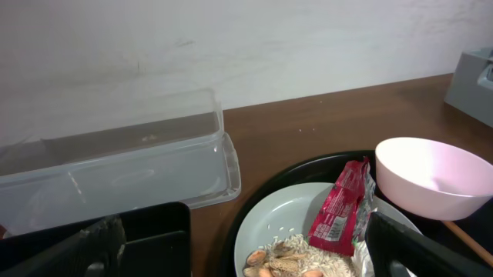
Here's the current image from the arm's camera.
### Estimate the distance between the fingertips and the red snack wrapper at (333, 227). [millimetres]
196

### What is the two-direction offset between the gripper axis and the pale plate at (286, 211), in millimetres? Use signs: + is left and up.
-49, -143

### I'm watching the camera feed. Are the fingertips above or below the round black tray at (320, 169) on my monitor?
Below.

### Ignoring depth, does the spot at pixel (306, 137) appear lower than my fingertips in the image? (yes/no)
No.

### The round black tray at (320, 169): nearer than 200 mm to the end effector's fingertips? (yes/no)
No.

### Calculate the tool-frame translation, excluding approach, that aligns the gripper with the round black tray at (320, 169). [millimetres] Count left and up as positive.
-106, -126

